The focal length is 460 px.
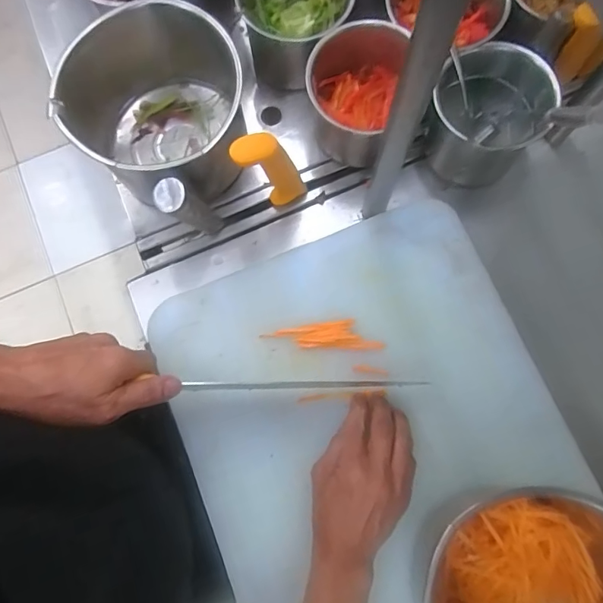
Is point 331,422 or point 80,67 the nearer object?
point 331,422

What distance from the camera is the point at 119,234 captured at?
4.343 ft

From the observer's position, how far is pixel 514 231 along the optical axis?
0.575 metres

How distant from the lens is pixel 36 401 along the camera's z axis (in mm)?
333

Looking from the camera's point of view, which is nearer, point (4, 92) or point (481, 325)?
point (481, 325)

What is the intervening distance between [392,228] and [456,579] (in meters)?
0.325

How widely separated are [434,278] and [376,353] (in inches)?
3.88

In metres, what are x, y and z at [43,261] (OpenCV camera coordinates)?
(-0.751, -0.116, 1.349)

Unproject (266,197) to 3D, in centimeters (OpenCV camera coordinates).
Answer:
(-4.1, -12.0, 53.2)

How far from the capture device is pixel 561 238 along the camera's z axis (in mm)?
561

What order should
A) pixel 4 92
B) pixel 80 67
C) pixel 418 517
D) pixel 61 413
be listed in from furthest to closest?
pixel 4 92 → pixel 80 67 → pixel 418 517 → pixel 61 413

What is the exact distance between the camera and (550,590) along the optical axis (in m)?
0.391

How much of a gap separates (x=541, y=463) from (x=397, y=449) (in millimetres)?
144

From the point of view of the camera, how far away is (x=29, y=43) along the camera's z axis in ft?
4.723

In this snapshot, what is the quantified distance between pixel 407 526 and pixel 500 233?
14.26 inches

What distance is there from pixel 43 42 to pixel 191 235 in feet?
1.133

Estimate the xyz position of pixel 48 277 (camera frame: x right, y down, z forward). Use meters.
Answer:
(-0.733, -0.069, 1.340)

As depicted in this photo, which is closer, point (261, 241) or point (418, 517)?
point (418, 517)

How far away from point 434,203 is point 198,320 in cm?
27.6

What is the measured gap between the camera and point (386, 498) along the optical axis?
14.93 inches

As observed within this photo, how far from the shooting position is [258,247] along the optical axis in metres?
0.520

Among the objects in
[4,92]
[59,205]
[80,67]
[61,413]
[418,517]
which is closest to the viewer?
[61,413]

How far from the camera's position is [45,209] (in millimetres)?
1355
